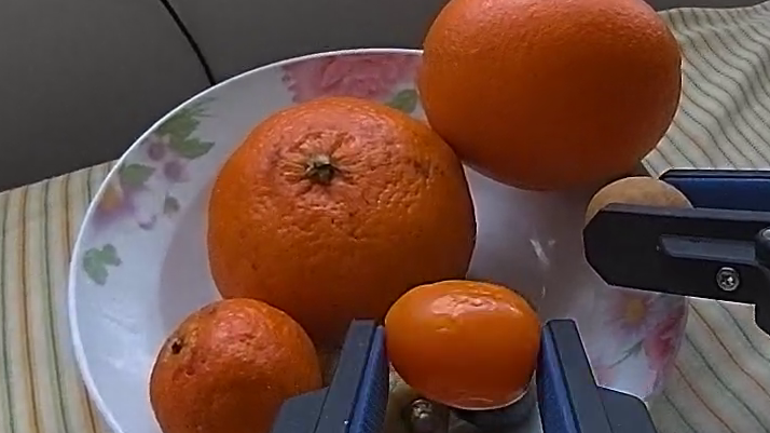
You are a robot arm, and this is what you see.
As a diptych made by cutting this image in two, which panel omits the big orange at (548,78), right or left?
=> left
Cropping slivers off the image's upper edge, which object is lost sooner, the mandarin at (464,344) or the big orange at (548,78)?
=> the big orange
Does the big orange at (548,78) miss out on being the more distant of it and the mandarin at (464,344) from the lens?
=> no
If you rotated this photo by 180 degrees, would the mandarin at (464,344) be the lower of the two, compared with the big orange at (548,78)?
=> no
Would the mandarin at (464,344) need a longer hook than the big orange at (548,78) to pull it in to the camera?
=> no
